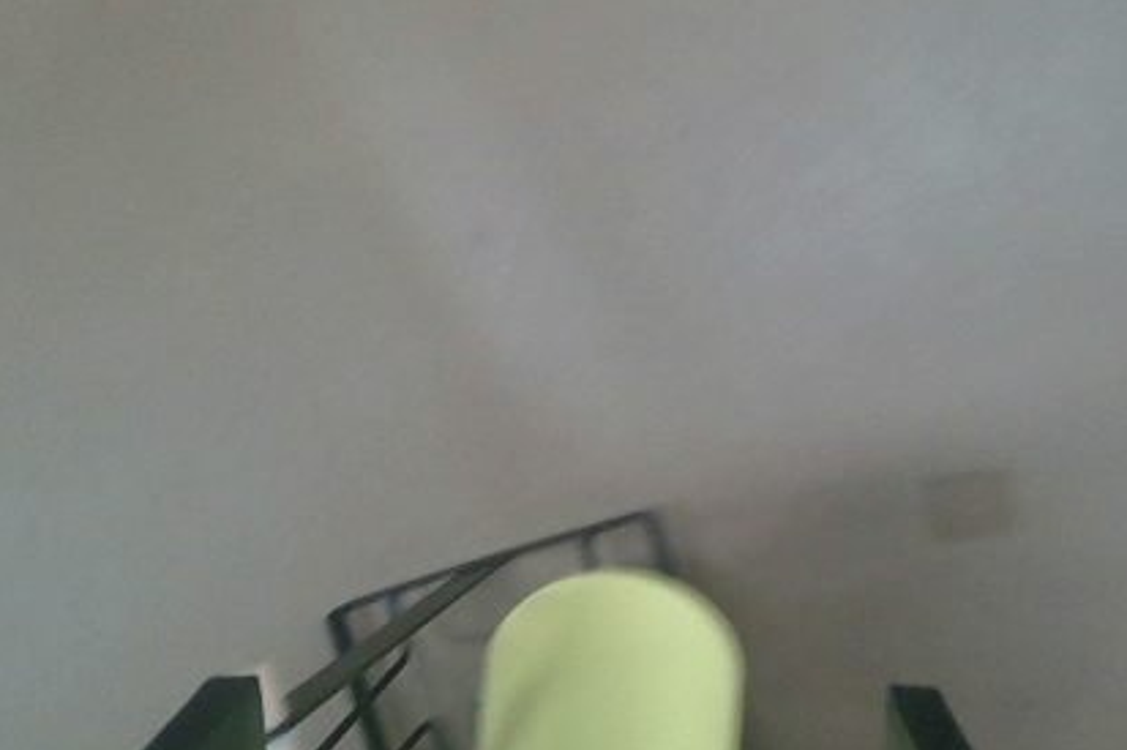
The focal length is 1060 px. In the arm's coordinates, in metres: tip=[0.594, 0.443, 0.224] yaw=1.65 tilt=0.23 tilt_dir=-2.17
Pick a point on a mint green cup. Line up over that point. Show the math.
Mint green cup: at (612, 672)
Spot straight below the gripper: (676, 580)
Error right in the picture ≈ -0.010 m
Error up in the picture ≈ -0.015 m
Picture right, in the arm's axes = (cos(yaw), sin(yaw)) = (cos(1.65), sin(1.65)) = (-0.079, 0.997)
Picture up, in the arm's axes = (-sin(yaw), cos(yaw)) = (-0.997, -0.079)
Move = error right · picture right + error up · picture up = -0.010 · (-0.079, 0.997) + (-0.015) · (-0.997, -0.079) = (0.016, -0.009) m
Goal = tip + move = (0.594, 0.443) + (0.016, -0.009) = (0.610, 0.434) m
Distance to move = √(0.016² + (-0.009)²) = 0.018 m
Lined up before moving (within 0.02 m)? 0.018 < 0.02, so yes
